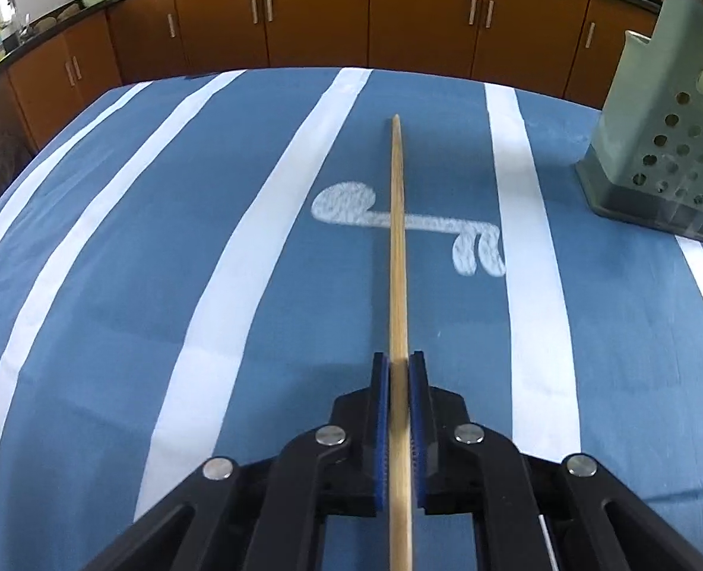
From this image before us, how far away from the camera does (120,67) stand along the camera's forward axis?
1212 mm

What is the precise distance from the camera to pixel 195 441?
119 millimetres

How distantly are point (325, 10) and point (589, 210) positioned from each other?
4.118ft

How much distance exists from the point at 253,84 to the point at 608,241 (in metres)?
0.31

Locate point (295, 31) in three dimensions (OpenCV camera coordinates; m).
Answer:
(-0.236, -0.915, 1.085)

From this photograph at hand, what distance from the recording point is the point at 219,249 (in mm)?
174

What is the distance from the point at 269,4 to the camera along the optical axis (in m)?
1.00

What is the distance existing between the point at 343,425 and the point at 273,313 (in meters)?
0.08

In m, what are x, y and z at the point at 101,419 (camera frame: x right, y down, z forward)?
(-0.109, 0.057, 0.122)

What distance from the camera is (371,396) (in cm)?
9.4

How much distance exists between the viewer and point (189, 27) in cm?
107.2

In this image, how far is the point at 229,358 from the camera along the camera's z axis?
139 mm

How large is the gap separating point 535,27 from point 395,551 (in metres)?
1.42

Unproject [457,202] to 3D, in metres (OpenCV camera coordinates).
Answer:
(0.057, -0.045, 0.188)

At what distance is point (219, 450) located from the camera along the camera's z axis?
11.7 centimetres

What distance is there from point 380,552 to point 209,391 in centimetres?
8.5

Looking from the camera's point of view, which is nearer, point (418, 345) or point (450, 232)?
point (418, 345)

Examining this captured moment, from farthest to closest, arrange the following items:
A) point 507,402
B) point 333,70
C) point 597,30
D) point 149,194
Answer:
point 597,30
point 333,70
point 149,194
point 507,402

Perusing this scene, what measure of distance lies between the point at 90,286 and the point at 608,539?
0.23 metres

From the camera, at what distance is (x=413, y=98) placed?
10.38 inches

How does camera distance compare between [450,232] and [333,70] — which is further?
[333,70]

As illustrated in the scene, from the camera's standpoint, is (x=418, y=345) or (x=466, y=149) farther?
(x=466, y=149)

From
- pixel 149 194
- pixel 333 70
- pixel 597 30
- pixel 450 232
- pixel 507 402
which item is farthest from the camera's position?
pixel 597 30
